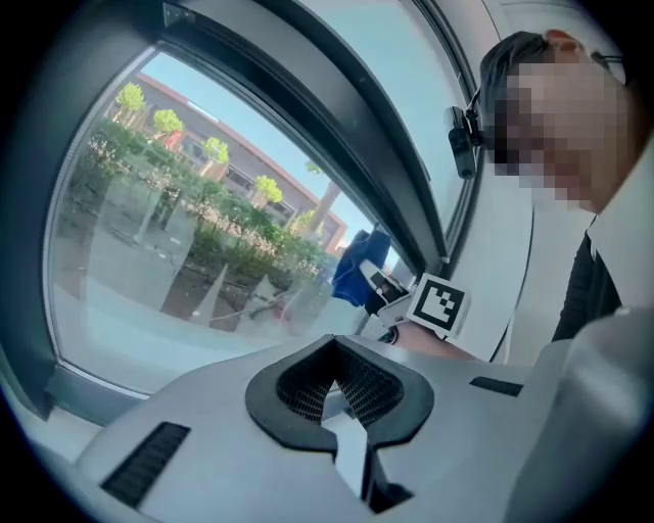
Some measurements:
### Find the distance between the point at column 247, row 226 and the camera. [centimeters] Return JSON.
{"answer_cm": 22.4}

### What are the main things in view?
Window, blue cloth, person, black-and-white square marker, gripper, plants and a building outside

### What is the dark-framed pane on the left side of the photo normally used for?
Letting in light and seeing outside

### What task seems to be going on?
Wiping a window with a cloth

